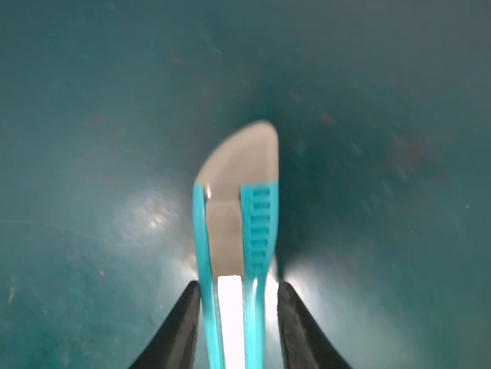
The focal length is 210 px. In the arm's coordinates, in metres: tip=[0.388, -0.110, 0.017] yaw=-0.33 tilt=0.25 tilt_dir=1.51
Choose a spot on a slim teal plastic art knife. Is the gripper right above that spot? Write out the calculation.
Slim teal plastic art knife: at (235, 230)
Going straight down, the gripper lands at: (241, 296)
Error right in the image ≈ -0.002 m
Error up in the image ≈ 0.035 m
Image right, in the arm's axes = (cos(yaw), sin(yaw)) = (cos(-0.33), sin(-0.33)) = (0.946, -0.324)
Image up, in the arm's axes = (-sin(yaw), cos(yaw)) = (0.324, 0.946)
Move = error right × image right + error up × image up = -0.002 × (0.946, -0.324) + 0.035 × (0.324, 0.946) = (0.009, 0.034) m
Target = tip + move = (0.388, -0.110) + (0.009, 0.034) = (0.397, -0.076) m
Distance to move = √(0.009² + 0.034²) = 0.035 m
Lined up (within 0.02 m)? 0.035 ≥ 0.02, so no
